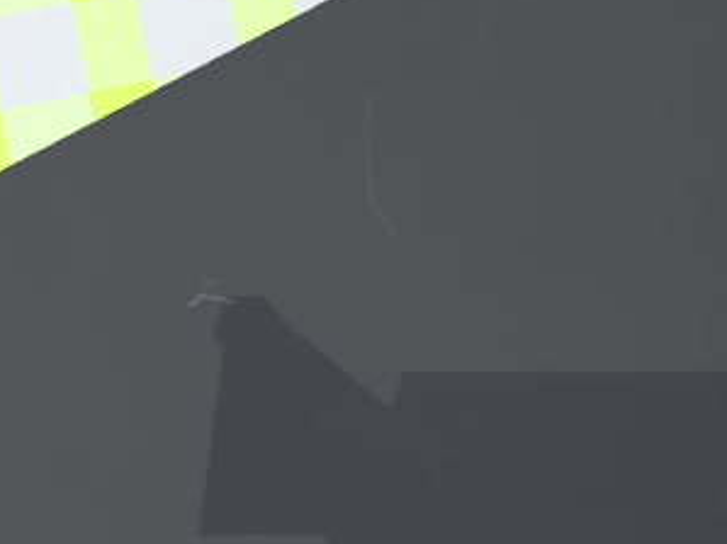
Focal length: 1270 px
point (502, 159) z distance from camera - 10.8 inches
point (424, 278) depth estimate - 10.6 inches
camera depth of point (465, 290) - 10.7 inches
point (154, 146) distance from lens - 10.4 inches
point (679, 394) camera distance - 10.8 inches
